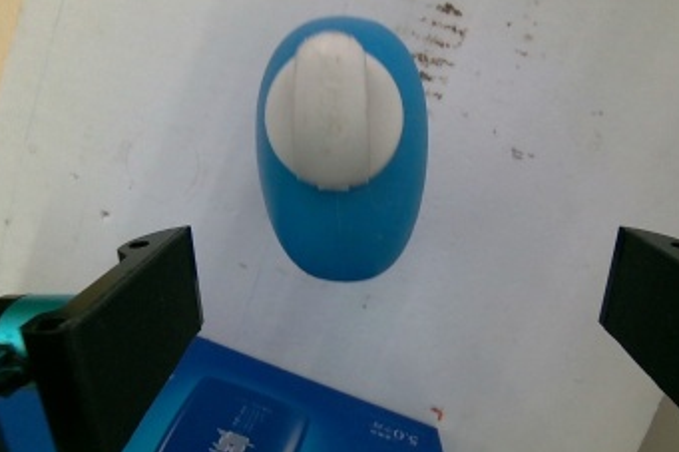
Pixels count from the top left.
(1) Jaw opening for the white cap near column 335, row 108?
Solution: 0.031 m
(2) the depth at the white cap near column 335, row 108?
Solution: 0.092 m
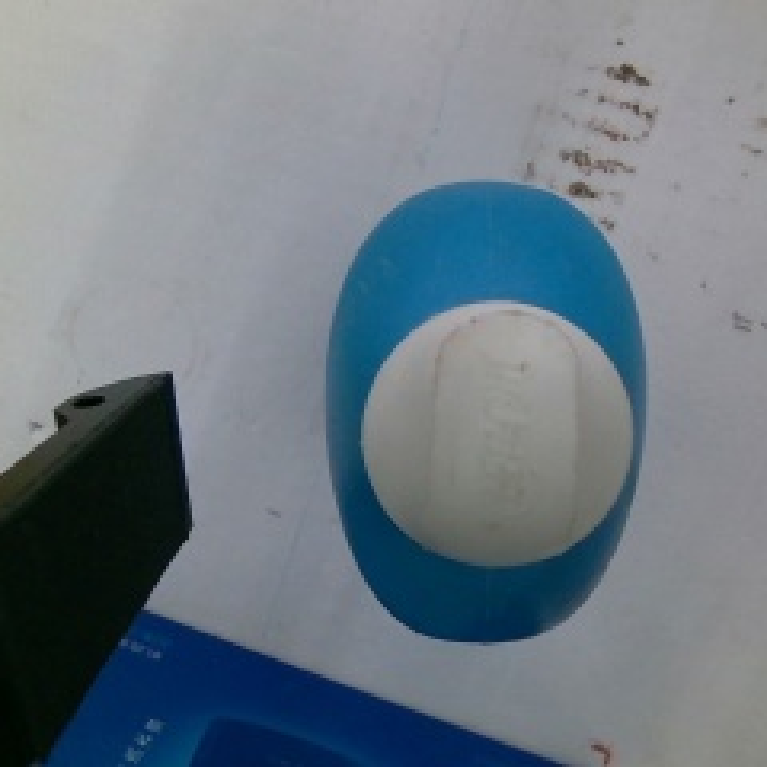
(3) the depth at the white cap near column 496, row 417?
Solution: 0.073 m
